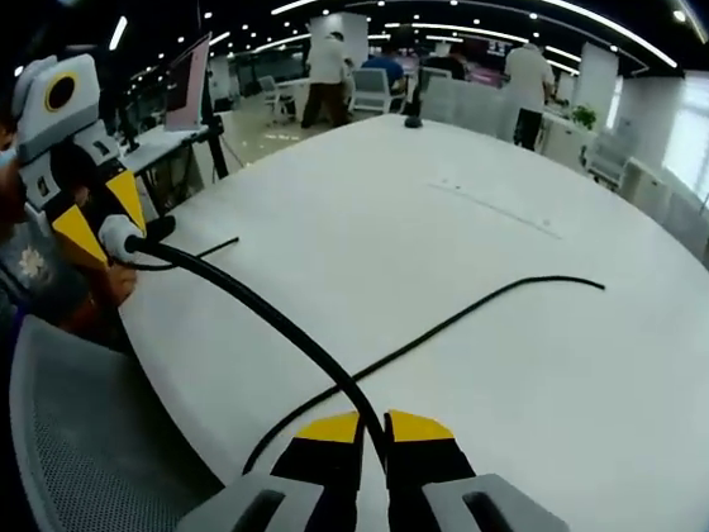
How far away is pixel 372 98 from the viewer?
247.6cm

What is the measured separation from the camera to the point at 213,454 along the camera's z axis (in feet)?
0.585

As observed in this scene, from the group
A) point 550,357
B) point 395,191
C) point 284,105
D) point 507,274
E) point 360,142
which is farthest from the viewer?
point 284,105

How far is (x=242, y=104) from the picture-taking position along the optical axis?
4033 mm

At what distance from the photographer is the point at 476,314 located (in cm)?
29.0

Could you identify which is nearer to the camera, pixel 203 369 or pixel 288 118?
pixel 203 369

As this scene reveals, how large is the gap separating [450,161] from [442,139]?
0.211m

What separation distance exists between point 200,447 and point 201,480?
3.6 cm

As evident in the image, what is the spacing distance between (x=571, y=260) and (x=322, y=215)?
0.447 meters

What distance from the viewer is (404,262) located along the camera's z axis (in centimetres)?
35.6

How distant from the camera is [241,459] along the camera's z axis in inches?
7.02

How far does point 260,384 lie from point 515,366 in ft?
0.883

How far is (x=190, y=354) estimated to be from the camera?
258 millimetres

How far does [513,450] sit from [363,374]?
16.9cm

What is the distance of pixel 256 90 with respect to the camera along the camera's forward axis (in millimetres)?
4030

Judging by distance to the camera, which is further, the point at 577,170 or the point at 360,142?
the point at 577,170

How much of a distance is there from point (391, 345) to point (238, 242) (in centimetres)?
29.1

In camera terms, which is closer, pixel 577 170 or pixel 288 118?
pixel 577 170

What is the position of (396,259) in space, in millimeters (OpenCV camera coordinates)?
(58, -10, 363)

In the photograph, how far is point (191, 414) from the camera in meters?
0.205

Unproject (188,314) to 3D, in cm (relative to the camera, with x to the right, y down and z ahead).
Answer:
(-22.0, 6.0, 29.9)

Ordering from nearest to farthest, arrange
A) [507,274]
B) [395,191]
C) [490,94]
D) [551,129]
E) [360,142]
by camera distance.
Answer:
1. [507,274]
2. [395,191]
3. [360,142]
4. [490,94]
5. [551,129]

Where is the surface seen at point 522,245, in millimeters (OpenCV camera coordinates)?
(279, -39, 383)
